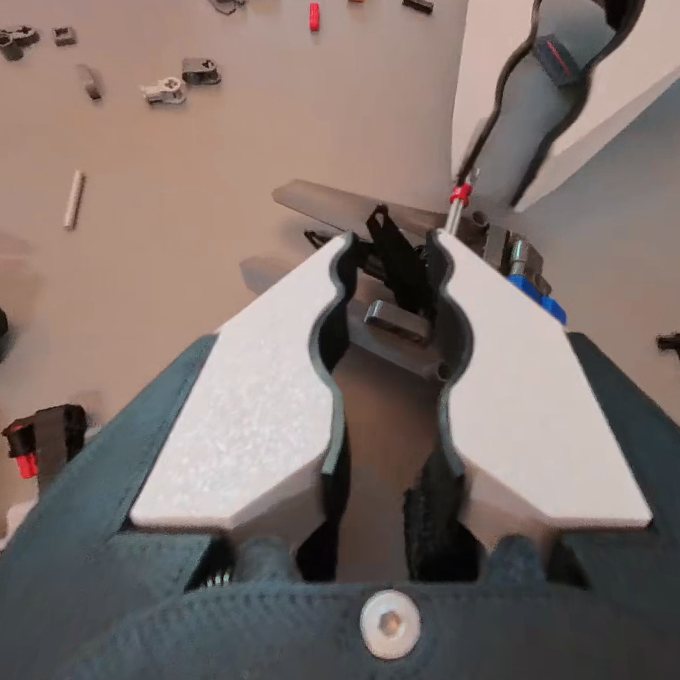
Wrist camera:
How far back from the lens is the spot at pixel (238,101)?
=> 20.9 centimeters.
The spot at pixel (409,376) and the spot at pixel (319,200): distance?
=> 7.3 centimeters.
Report the depth difference of the spot at pixel (409,376) with respect to the spot at pixel (246,336).
=> 8.2 centimeters.
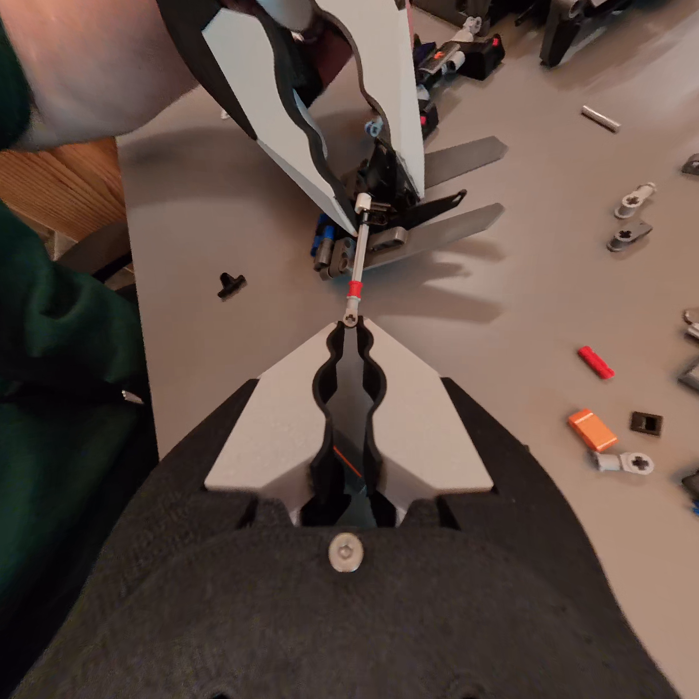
How far back from the lens is the spot at pixel (402,132)?
=> 12.7 centimeters.
The spot at pixel (338,369) and the spot at pixel (198,243): distance?
=> 18.2 centimeters.
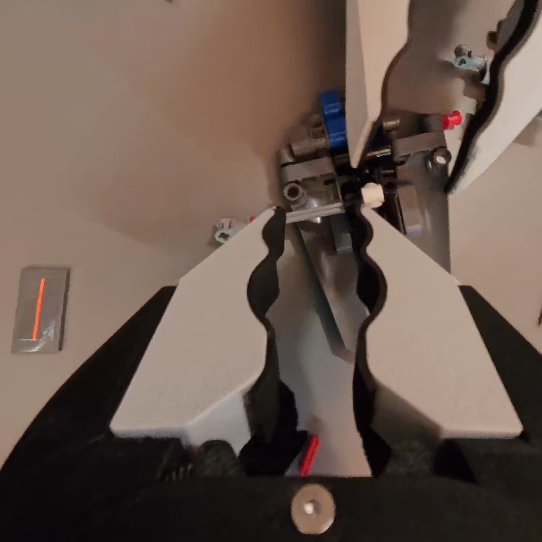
How far back from the lens is the spot at pixel (466,103)?
=> 18.2 centimeters.
The spot at pixel (493,365) and the spot at pixel (51,387): distance?
=> 15.9 centimeters.
